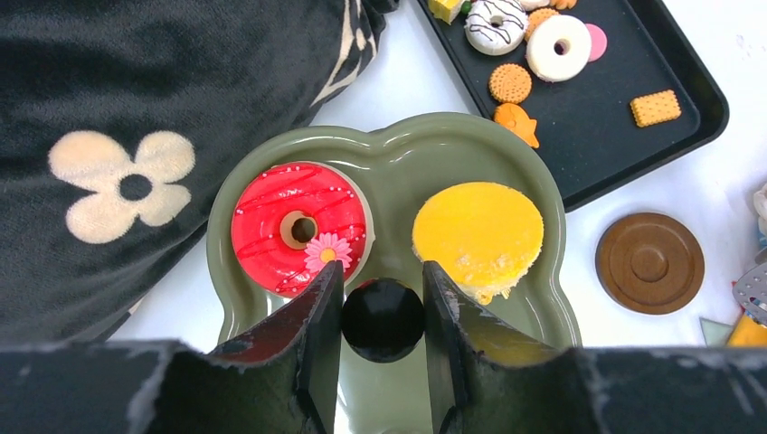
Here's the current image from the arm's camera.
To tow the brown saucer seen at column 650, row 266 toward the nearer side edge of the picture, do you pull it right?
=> Yes
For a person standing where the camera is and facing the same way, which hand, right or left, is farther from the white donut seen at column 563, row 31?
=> Left
